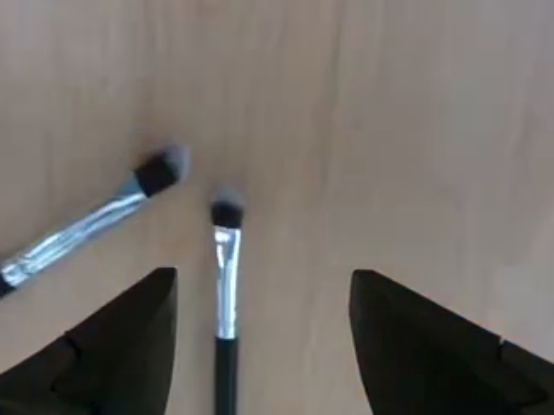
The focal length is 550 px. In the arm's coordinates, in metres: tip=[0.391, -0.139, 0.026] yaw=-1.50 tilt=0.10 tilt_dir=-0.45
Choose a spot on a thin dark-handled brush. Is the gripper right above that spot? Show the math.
Thin dark-handled brush: pixel (224, 285)
Going straight down, the gripper lands at: (247, 244)
Offset right in the picture ≈ -0.006 m
Offset up in the picture ≈ -0.012 m
Picture right, in the arm's axes = (cos(yaw), sin(yaw)) = (cos(-1.50), sin(-1.50)) = (0.071, -0.997)
Picture up, in the arm's axes = (-sin(yaw), cos(yaw)) = (0.997, 0.071)
Move = offset right × picture right + offset up × picture up = -0.006 × (0.071, -0.997) + (-0.012) × (0.997, 0.071) = (-0.012, 0.005) m
Goal = tip + move = (0.391, -0.139) + (-0.012, 0.005) = (0.379, -0.134) m
Distance to move = √((-0.012)² + 0.005²) = 0.013 m
Lined up (within 0.02 m)? 0.013 < 0.02, so yes
